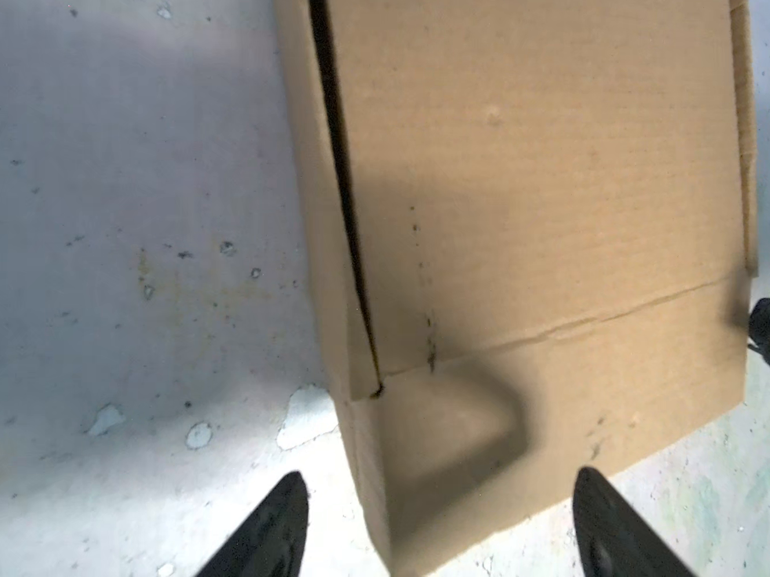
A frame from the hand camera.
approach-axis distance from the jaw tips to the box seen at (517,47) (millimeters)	50
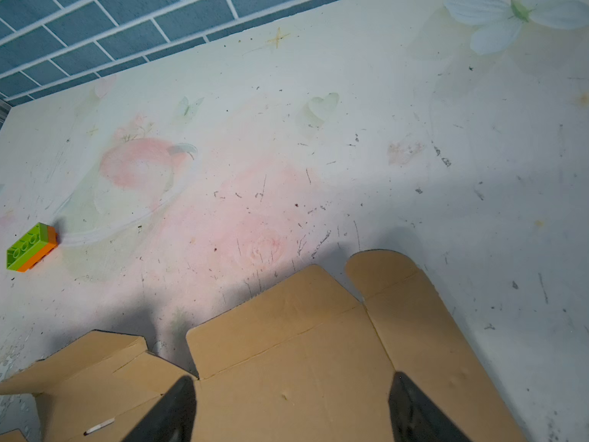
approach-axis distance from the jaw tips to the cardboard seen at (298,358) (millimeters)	85
